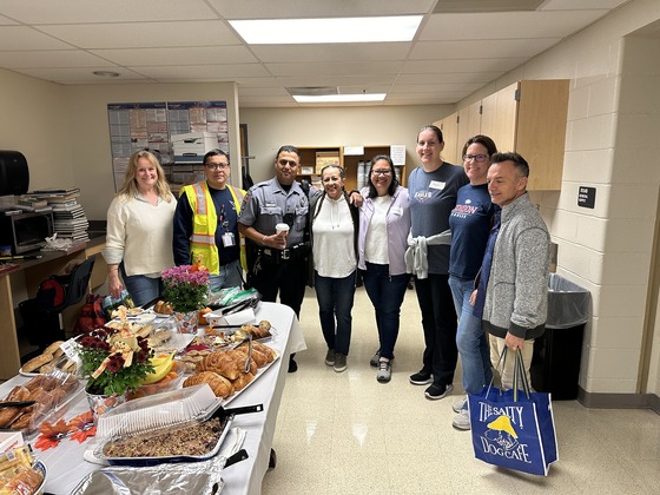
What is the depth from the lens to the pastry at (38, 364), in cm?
158.7
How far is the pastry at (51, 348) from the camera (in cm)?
164.5
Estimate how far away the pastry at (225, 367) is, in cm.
149.9
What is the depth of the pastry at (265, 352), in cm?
168.0
